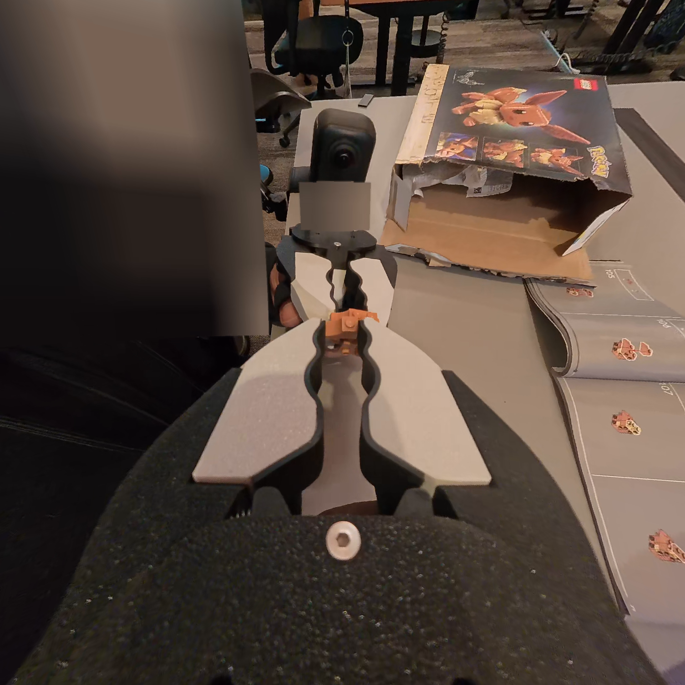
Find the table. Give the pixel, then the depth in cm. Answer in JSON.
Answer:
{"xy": [482, 333], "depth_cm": 32.4}

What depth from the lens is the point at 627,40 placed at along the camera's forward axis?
2149 millimetres

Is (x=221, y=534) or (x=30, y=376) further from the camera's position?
(x=30, y=376)

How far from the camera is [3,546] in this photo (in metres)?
0.142

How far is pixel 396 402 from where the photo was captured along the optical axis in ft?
0.271

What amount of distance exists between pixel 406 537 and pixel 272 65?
2.561 metres

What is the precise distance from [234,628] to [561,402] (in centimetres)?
33.7

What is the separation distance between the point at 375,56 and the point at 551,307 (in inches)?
133.49

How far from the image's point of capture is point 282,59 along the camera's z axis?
65.39 inches

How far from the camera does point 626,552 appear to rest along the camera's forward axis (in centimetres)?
22.5

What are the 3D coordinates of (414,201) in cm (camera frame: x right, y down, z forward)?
(10.7, -21.0, 42.8)

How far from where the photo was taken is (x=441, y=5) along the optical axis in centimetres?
124.3

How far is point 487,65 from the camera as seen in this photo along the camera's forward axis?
2.396 metres

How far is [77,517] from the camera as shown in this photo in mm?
174

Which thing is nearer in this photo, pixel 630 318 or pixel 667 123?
pixel 630 318

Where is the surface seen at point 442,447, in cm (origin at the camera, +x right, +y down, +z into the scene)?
(2.5, 2.6, 7.0)

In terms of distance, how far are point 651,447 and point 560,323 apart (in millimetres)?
131

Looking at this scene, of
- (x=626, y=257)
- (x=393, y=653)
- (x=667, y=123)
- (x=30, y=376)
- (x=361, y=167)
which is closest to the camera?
(x=393, y=653)
